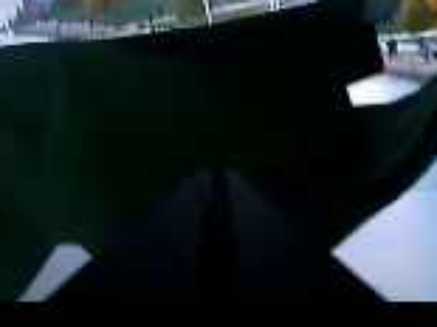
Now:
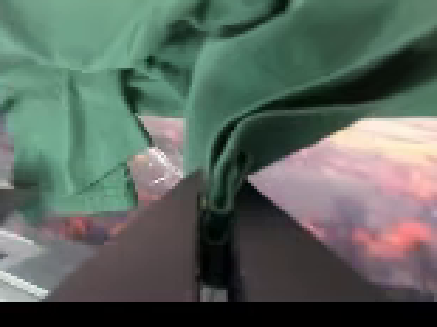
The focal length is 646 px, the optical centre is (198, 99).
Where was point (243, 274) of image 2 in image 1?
on the gripper
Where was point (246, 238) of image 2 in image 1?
on the gripper
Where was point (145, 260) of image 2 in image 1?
on the gripper
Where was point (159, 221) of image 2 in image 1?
on the gripper
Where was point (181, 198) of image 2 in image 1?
on the gripper
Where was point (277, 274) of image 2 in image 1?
on the gripper
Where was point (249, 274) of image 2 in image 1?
on the gripper
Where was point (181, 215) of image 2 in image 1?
on the gripper
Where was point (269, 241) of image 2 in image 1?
on the gripper
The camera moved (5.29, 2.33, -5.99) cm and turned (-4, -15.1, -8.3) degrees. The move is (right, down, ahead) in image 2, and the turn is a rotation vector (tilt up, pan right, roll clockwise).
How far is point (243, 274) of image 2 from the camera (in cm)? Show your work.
Same point in image 1: it moves with the camera, so can't triangulate
Estimated depth ~ 10.9 cm
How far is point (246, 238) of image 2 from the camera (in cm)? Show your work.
Same point in image 1: it moves with the camera, so can't triangulate
Estimated depth ~ 12.1 cm
